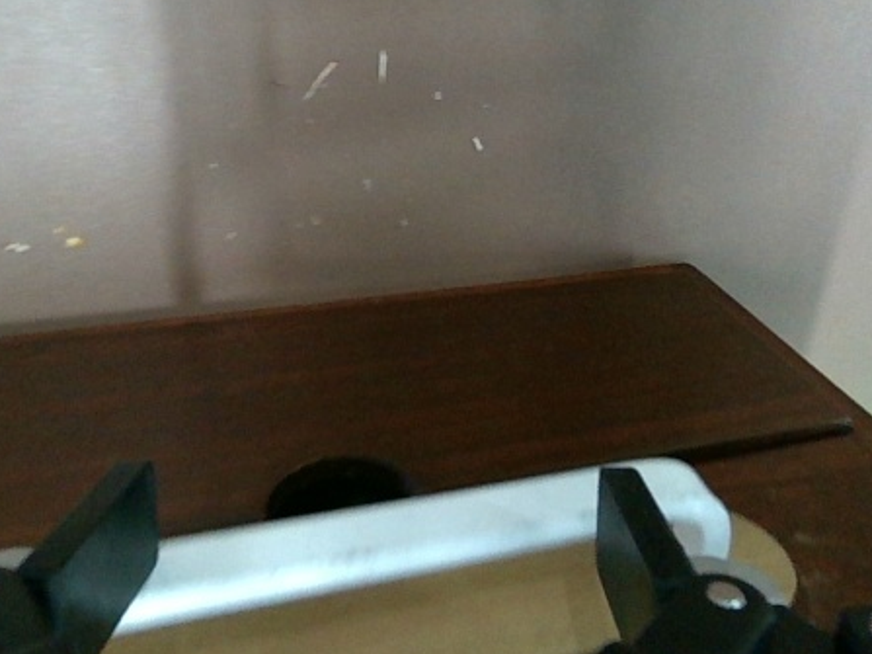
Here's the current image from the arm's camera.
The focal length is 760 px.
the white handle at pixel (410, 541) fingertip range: 17 millimeters
